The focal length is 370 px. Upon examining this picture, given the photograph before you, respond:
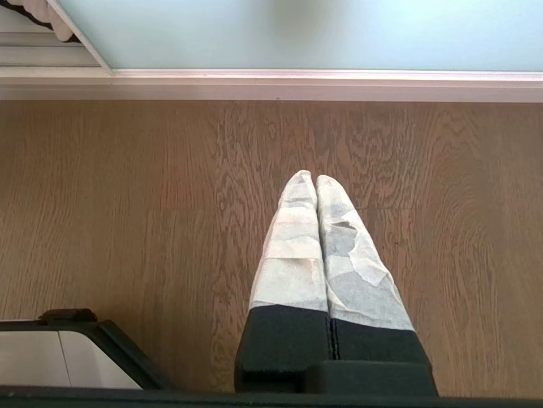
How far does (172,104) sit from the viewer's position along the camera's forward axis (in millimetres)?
747

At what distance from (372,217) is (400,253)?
0.084m

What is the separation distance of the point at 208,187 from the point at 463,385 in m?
0.589

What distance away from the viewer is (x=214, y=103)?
2.448ft

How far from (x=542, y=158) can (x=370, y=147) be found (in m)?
0.349

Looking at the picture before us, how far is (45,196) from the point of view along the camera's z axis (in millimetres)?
712

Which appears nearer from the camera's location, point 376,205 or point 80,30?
point 80,30

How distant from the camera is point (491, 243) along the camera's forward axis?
682 mm

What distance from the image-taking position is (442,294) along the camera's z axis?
2.182 ft

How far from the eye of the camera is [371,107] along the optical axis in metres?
0.736

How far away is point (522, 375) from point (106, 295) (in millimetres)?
772

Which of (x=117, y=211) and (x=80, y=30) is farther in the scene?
(x=117, y=211)

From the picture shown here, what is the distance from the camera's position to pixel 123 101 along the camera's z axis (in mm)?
750

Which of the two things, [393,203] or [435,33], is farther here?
[393,203]

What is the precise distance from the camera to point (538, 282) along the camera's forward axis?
0.668 metres

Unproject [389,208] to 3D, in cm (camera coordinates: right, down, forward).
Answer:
(22.9, 0.9, 69.7)

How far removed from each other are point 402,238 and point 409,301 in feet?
0.386

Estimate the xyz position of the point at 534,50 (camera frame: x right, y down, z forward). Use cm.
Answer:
(44.5, -25.8, 59.7)

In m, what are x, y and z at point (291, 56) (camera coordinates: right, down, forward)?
(0.034, -0.253, 0.625)

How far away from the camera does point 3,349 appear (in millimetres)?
408

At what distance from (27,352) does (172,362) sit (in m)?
0.289
